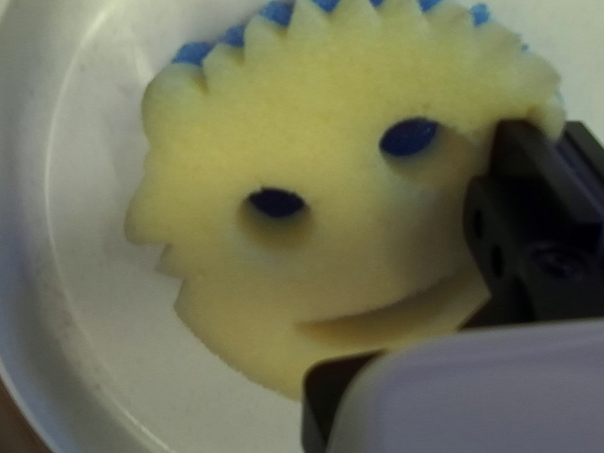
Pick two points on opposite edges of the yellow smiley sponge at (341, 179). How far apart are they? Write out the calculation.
Actual span ≈ 9.3 cm
Edge pixels: (180, 277), (541, 58)
Apparent span = √((541 − 180)² + (277 − 58)²) = 422 px
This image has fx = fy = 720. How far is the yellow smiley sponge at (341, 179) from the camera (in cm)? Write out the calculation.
Distance from the camera = focal length × actual span / apparent span = 720 × 9.3 / 422 = 15.9 cm
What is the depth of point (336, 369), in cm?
10.4
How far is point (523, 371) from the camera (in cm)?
7.5
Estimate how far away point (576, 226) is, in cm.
11.7
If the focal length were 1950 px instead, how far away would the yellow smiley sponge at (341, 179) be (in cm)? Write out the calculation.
Distance from the camera = focal length × actual span / apparent span = 1950 × 9.3 / 422 = 43.0 cm
